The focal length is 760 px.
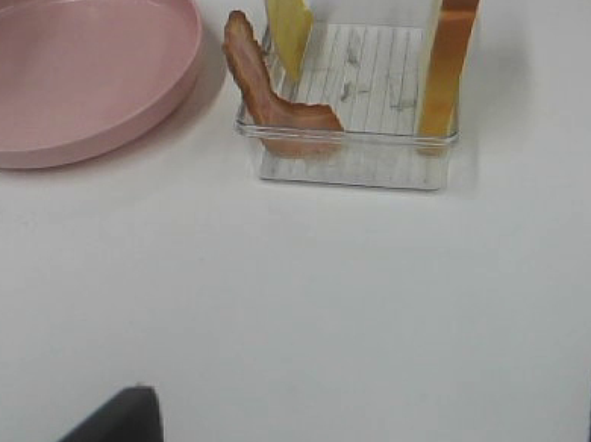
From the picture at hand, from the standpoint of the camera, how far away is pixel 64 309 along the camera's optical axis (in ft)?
1.428

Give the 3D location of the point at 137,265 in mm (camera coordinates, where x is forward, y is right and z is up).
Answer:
(451, -91, -26)

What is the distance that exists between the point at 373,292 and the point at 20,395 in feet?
0.625

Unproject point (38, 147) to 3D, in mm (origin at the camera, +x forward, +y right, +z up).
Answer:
(481, -155, 44)

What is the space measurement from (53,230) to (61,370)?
3.91 inches

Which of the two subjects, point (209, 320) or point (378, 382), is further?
point (209, 320)

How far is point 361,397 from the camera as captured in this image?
15.01 inches

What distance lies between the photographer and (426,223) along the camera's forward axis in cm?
45.3

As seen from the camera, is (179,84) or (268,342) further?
(179,84)

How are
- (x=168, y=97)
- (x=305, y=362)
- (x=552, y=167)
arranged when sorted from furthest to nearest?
(x=168, y=97) → (x=552, y=167) → (x=305, y=362)

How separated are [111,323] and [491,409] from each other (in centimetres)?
20.9

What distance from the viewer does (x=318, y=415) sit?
0.378 metres

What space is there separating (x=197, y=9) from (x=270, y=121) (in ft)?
0.475

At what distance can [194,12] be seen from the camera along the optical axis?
56.2 cm

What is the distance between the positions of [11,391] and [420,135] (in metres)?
0.260

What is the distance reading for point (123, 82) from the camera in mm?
552

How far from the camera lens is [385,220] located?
457 millimetres

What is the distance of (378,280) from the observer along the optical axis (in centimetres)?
42.9

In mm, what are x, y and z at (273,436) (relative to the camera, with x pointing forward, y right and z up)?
(373, -11, -106)

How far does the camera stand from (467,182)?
1.549 feet

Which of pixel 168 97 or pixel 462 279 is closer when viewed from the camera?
pixel 462 279

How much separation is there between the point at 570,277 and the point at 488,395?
91 millimetres

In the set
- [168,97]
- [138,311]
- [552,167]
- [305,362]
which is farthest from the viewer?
[168,97]
